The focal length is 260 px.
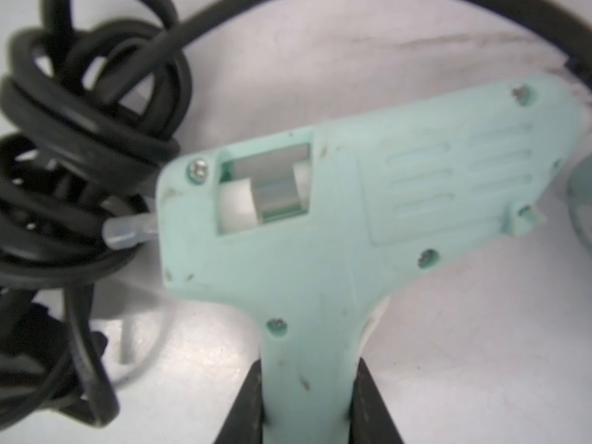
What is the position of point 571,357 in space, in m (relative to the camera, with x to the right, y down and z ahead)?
(0.107, 0.049, 0.096)

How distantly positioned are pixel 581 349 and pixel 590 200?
6.0cm

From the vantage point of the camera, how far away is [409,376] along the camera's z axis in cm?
9.7

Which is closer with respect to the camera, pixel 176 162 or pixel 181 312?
pixel 176 162

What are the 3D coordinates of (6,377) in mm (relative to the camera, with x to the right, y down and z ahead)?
(-79, 40, 76)

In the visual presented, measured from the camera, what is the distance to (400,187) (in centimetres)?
6.2

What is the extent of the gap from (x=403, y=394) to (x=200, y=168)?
103 mm

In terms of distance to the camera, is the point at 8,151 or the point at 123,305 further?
the point at 123,305

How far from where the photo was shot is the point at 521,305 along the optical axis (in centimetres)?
9.2

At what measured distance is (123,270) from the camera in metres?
0.09

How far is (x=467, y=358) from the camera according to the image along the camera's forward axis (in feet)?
0.31

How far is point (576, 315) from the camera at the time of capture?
0.09 metres

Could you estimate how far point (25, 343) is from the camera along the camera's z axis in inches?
3.00

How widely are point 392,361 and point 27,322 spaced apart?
11.5 cm

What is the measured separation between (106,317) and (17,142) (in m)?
0.05

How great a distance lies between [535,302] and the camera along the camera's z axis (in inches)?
3.60

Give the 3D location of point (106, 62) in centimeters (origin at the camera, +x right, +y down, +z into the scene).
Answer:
(-4.8, -3.8, 7.0)

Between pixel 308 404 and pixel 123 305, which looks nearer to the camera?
pixel 308 404

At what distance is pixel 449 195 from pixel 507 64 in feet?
0.16

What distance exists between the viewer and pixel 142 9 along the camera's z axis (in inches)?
2.93

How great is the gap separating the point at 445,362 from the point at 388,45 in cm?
10.3
